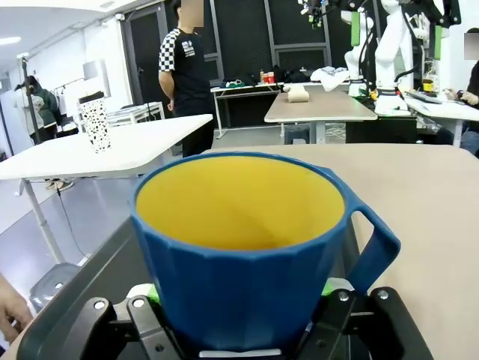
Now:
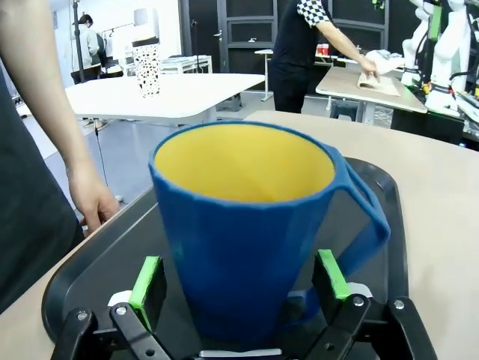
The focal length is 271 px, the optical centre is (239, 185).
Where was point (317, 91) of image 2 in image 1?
[266, 120]
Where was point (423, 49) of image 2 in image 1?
[365, 58]
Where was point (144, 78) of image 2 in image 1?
[94, 133]
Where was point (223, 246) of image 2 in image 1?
moved
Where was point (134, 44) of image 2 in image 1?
[81, 101]
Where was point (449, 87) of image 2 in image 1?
[395, 89]
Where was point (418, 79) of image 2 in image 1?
[364, 88]
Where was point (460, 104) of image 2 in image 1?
[409, 103]
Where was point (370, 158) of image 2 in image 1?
hidden
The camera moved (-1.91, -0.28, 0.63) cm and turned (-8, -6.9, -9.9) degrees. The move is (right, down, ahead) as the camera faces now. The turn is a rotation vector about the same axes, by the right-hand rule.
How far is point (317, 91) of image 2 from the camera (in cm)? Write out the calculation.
Same point in image 1: (266, 120)
Lens distortion: too large to triangulate
Depth by eye ~ 132.3 cm
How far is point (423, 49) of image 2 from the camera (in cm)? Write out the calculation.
Same point in image 1: (365, 58)
Lens distortion: too large to triangulate
Depth by eye ~ 145.7 cm
